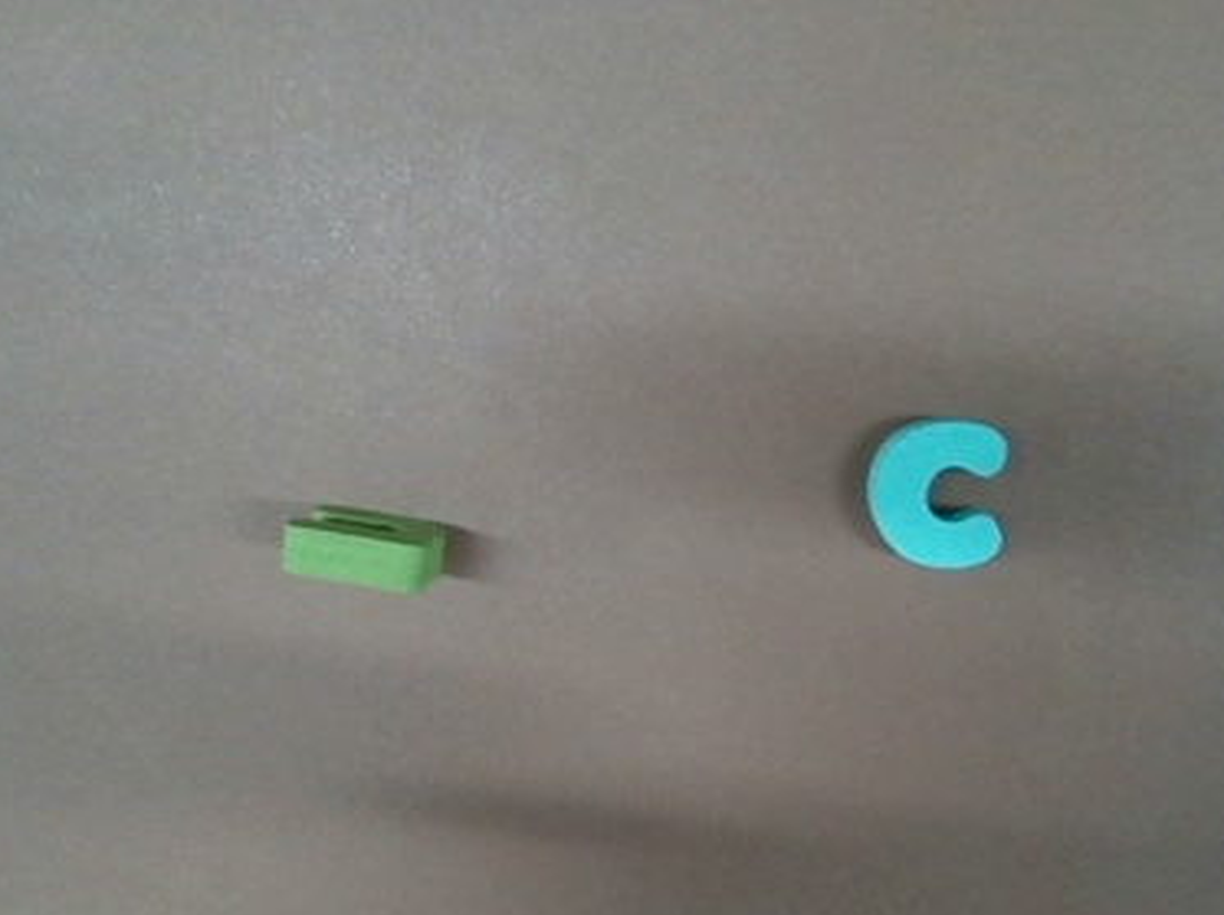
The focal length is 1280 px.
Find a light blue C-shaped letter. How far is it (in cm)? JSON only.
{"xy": [940, 539], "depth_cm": 21.2}
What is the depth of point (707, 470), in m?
0.220
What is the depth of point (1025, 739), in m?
0.226
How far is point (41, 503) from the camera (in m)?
0.227
